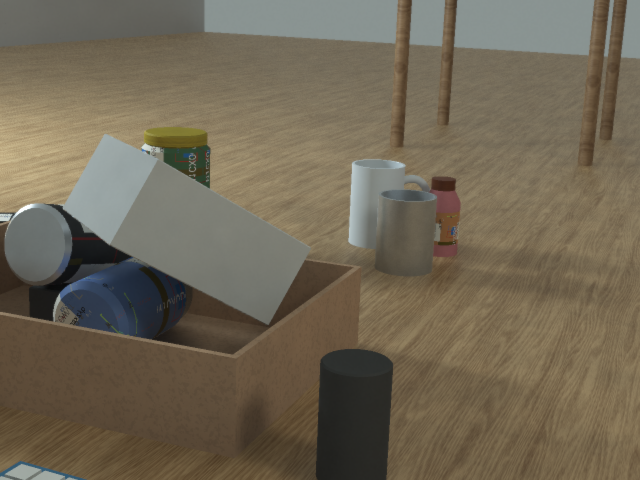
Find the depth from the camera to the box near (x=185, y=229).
About 0.783 meters

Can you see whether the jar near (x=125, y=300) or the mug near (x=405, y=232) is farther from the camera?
The mug

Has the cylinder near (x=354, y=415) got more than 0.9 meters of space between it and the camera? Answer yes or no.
No

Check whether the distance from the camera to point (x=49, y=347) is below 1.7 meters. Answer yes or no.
Yes

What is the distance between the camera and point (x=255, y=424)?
About 0.743 meters

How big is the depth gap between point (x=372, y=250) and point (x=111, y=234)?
About 0.516 meters

